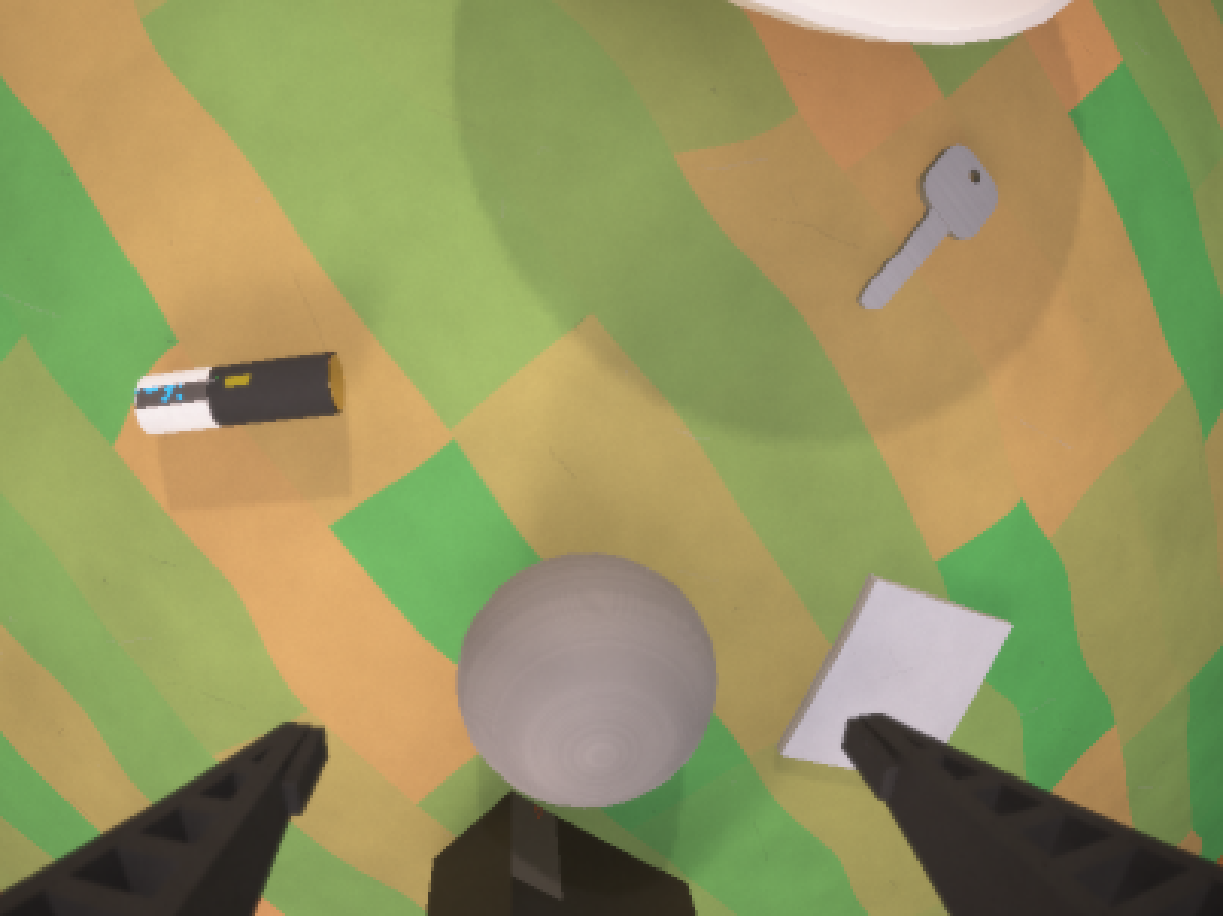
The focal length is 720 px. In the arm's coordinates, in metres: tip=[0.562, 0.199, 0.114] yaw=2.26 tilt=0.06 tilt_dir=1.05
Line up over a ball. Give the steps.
Ball: at (587, 680)
Going straight down, the gripper lands at: (576, 657)
Error right in the picture ≈ 0.001 m
Error up in the picture ≈ -0.003 m
Picture right, in the arm's axes = (cos(yaw), sin(yaw)) = (cos(2.26), sin(2.26)) = (-0.636, 0.772)
Picture up, in the arm's axes = (-sin(yaw), cos(yaw)) = (-0.772, -0.636)
Move = error right × picture right + error up × picture up = 0.001 × (-0.636, 0.772) + (-0.003) × (-0.772, -0.636) = (0.002, 0.003) m
New position = tip + move = (0.562, 0.199) + (0.002, 0.003) = (0.564, 0.202) m
Length of the move = √(0.002² + 0.003²) = 0.004 m
Lined up before moving (within 0.02 m)? 0.004 < 0.02, so yes
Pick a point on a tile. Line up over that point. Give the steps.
Tile: at (896, 668)
Going straight down, the gripper lands at: (576, 657)
Error right in the picture ≈ 0.098 m
Error up in the picture ≈ -0.035 m
Picture right, in the arm's axes = (cos(yaw), sin(yaw)) = (cos(2.26), sin(2.26)) = (-0.636, 0.772)
Picture up, in the arm's axes = (-sin(yaw), cos(yaw)) = (-0.772, -0.636)
Move = error right × picture right + error up × picture up = 0.098 × (-0.636, 0.772) + (-0.035) × (-0.772, -0.636) = (-0.035, 0.098) m
New position = tip + move = (0.562, 0.199) + (-0.035, 0.098) = (0.527, 0.297) m
Length of the move = √((-0.035)² + 0.098²) = 0.104 m
Lined up before moving (within 0.02 m)? 0.104 ≥ 0.02, so no
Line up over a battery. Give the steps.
Battery: at (241, 392)
Going straight down, the gripper lands at: (576, 657)
Error right in the picture ≈ -0.072 m
Error up in the picture ≈ 0.043 m
Picture right, in the arm's axes = (cos(yaw), sin(yaw)) = (cos(2.26), sin(2.26)) = (-0.636, 0.772)
Picture up, in the arm's axes = (-sin(yaw), cos(yaw)) = (-0.772, -0.636)
Move = error right × picture right + error up × picture up = -0.072 × (-0.636, 0.772) + 0.043 × (-0.772, -0.636) = (0.013, -0.083) m
New position = tip + move = (0.562, 0.199) + (0.013, -0.083) = (0.575, 0.116) m
Length of the move = √(0.013² + (-0.083)²) = 0.084 m
Lined up before moving (within 0.02 m)? 0.084 ≥ 0.02, so no
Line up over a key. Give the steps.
Key: at (942, 216)
Going straight down, the gripper lands at: (576, 657)
Error right in the picture ≈ 0.097 m
Error up in the picture ≈ 0.089 m
Picture right, in the arm's axes = (cos(yaw), sin(yaw)) = (cos(2.26), sin(2.26)) = (-0.636, 0.772)
Picture up, in the arm's axes = (-sin(yaw), cos(yaw)) = (-0.772, -0.636)
Move = error right × picture right + error up × picture up = 0.097 × (-0.636, 0.772) + 0.089 × (-0.772, -0.636) = (-0.130, 0.018) m
New position = tip + move = (0.562, 0.199) + (-0.130, 0.018) = (0.432, 0.217) m
Length of the move = √((-0.130)² + 0.018²) = 0.131 m
Lined up before moving (within 0.02 m)? 0.131 ≥ 0.02, so no
